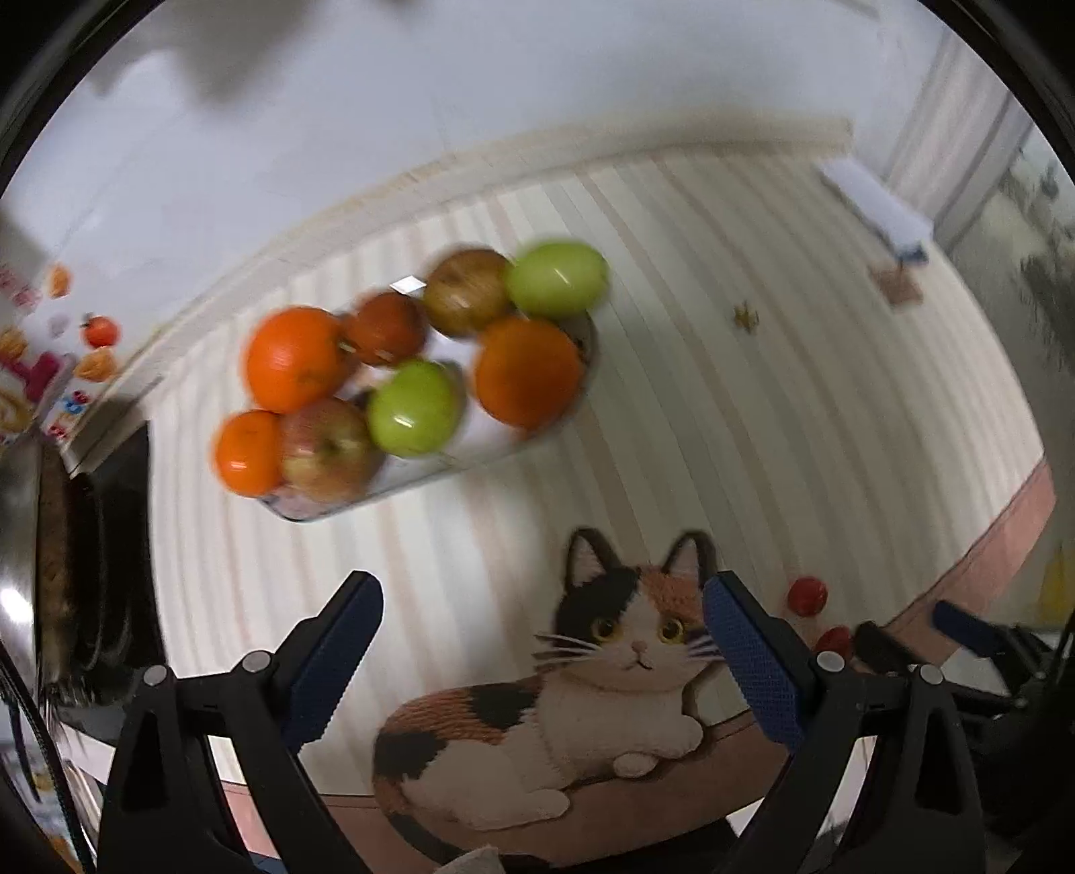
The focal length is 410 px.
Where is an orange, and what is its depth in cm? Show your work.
Pixel: (528, 371)
Edge pixels: (511, 425), (543, 320)
Span in the image = sqrt((543 - 511)^2 + (425 - 320)^2) = 110 px
Real span ≈ 6.2 cm
Distance = focal length * real span / span in the image = 410 * 6.2 / 110 = 23.1 cm
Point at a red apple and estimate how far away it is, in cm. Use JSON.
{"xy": [330, 453], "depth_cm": 21.5}
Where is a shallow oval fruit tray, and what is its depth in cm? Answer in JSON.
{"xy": [479, 438], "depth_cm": 25.9}
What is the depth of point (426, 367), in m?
0.23
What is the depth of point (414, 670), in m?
0.23
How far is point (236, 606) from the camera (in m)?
0.26
